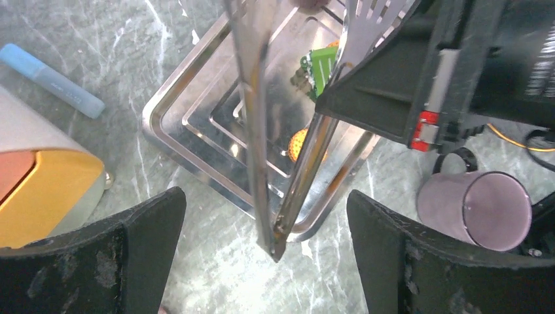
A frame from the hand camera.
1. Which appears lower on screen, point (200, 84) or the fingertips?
The fingertips.
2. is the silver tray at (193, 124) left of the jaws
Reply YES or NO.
YES.
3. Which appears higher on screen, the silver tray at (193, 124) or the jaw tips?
The silver tray at (193, 124).
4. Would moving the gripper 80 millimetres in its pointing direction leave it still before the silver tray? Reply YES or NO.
YES.
